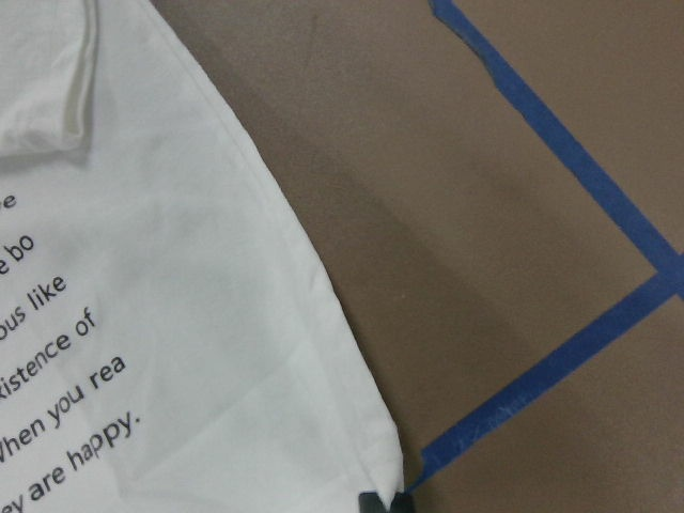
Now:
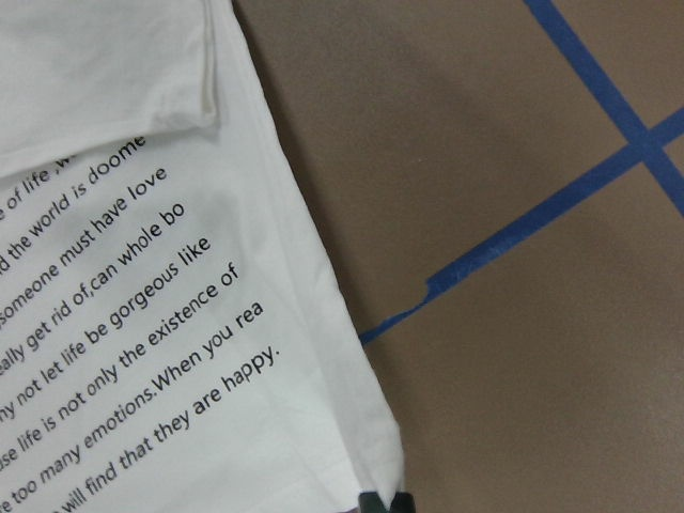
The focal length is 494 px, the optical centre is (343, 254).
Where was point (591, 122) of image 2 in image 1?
[609, 247]
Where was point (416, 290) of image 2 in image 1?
[408, 463]
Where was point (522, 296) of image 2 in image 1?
[544, 469]
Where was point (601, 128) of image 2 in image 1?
[622, 255]
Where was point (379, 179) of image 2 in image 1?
[355, 320]
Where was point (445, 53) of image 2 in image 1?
[426, 168]
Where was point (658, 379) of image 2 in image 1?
out of view
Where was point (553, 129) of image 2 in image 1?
[564, 257]
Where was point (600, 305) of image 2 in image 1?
[643, 478]
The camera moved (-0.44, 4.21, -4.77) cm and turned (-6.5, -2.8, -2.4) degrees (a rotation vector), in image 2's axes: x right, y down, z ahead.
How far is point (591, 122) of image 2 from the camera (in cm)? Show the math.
Match in image 1: (609, 247)
Lens distortion: small
With the camera's turn undone = (609, 247) rotated by (6.5, 2.8, 2.4) degrees = (644, 202)
Disparity in y = 202 - 122 = 80 px
Pixels from centre = 202 - 254 = -52 px
Depth = (focal length × move down - pixels from centre × move ahead) / disparity = (494 × 4.21 - (-52) × (-4.77)) / 80 = (2079.74 - 248.04) / 80 = 1831.7 / 80 = 22.9 cm
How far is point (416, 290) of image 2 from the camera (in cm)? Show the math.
Match in image 1: (408, 463)
Lens distortion: small
With the camera's turn undone = (408, 463) rotated by (6.5, 2.8, 2.4) degrees = (422, 404)
Disparity in y = 404 - 290 = 114 px
Pixels from centre = 404 - 254 = 150 px
Depth = (focal length × move down - pixels from centre × move ahead) / disparity = (494 × 4.21 - 150 × (-4.77)) / 114 = (2079.74 - (-715.5)) / 114 = 2795.24 / 114 = 24.5 cm
